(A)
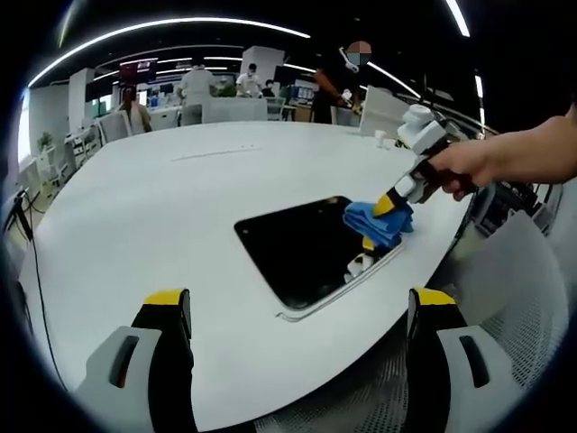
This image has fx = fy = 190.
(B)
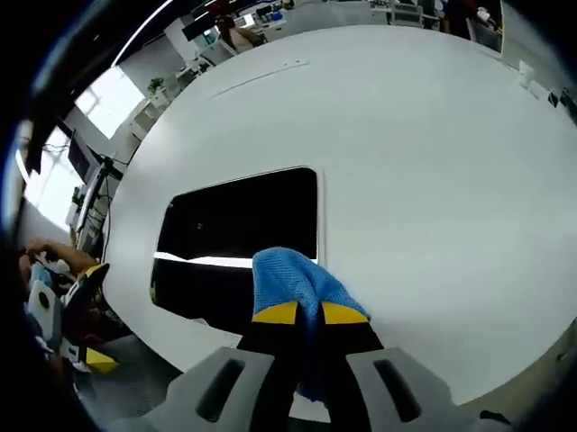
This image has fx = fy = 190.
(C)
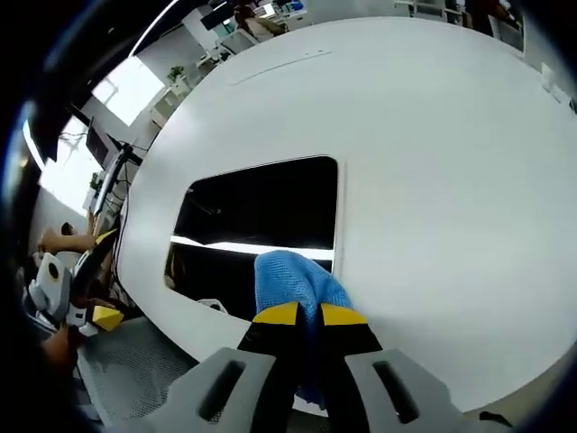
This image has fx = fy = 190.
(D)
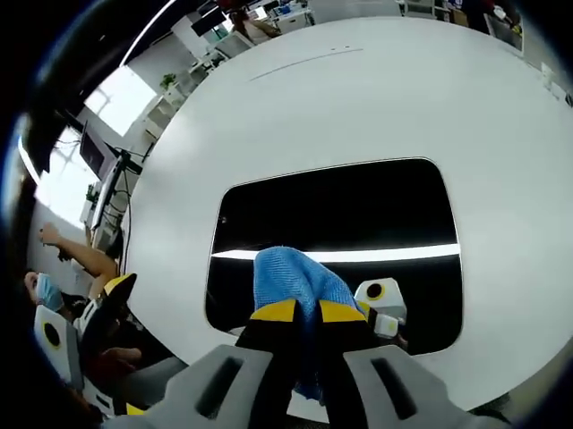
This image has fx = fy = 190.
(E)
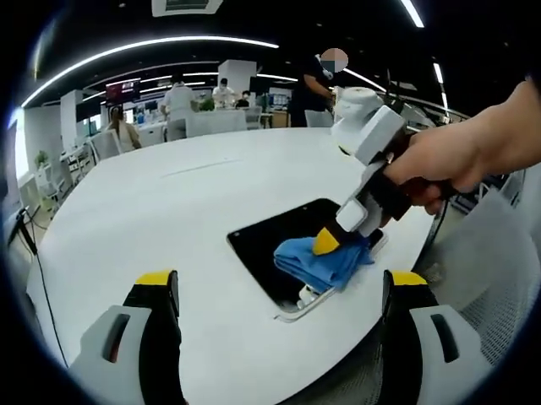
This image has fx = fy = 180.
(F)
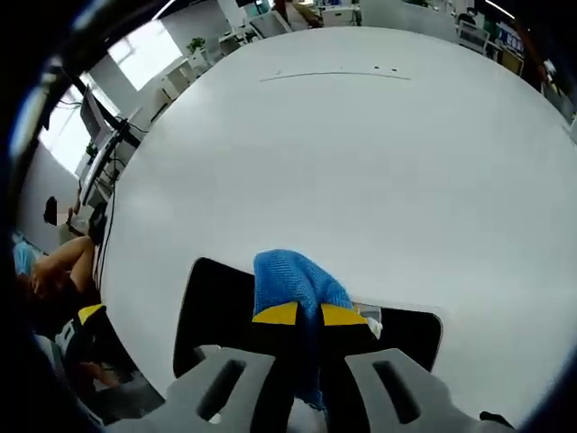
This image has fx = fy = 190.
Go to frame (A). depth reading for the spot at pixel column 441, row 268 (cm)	25.3
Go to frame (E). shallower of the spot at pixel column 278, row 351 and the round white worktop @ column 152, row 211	spot at pixel column 278, row 351
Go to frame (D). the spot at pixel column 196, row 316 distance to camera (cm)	16.8
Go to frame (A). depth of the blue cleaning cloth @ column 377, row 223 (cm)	28.7
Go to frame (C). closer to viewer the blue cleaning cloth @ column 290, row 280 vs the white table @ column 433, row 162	blue cleaning cloth
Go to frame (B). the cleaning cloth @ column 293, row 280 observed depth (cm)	10.8
